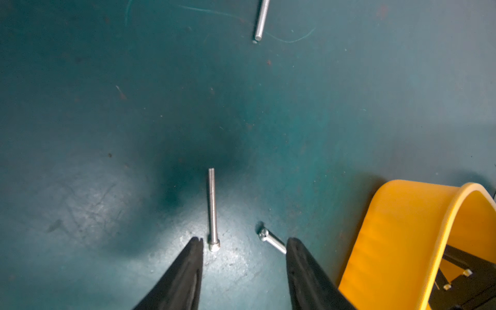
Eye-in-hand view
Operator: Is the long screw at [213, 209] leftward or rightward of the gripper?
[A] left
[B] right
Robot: [A] left
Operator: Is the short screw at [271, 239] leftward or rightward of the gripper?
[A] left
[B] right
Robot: [B] right
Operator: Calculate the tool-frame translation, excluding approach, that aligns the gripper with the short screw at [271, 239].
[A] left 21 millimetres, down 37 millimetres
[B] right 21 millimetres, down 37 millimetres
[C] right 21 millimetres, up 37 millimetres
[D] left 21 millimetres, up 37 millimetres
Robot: [B] right 21 millimetres, down 37 millimetres
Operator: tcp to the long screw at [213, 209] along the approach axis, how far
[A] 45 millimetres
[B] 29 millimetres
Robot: [B] 29 millimetres
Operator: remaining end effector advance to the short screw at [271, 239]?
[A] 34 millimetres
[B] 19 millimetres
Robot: [A] 34 millimetres
